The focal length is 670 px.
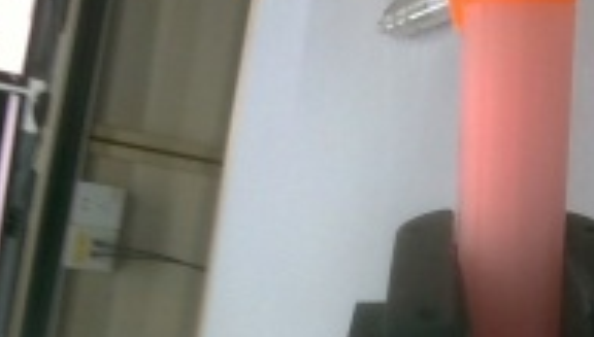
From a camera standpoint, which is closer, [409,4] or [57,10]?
[409,4]

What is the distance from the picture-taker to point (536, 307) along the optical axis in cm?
8.1

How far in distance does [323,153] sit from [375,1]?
6.9cm

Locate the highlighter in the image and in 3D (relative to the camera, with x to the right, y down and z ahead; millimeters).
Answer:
(512, 239), at (27, 9, 80)

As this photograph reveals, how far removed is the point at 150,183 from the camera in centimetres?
152.5

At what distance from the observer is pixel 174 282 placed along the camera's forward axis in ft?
4.910

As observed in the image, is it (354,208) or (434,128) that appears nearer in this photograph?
(434,128)

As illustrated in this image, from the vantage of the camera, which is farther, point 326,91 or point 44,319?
point 44,319

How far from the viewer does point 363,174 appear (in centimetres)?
26.2

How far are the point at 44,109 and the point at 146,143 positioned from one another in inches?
13.62

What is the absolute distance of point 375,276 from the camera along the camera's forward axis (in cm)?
23.9

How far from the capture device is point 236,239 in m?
0.399

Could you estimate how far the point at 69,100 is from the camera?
4.718ft

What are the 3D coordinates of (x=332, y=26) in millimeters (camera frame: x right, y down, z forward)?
(18, -65, 317)

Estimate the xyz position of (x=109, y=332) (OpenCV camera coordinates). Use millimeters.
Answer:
(-371, 336, 1443)

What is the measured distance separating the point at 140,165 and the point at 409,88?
1.337 m

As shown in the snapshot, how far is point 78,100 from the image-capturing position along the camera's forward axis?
144.1 cm

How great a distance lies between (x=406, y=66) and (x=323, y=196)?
7.6cm
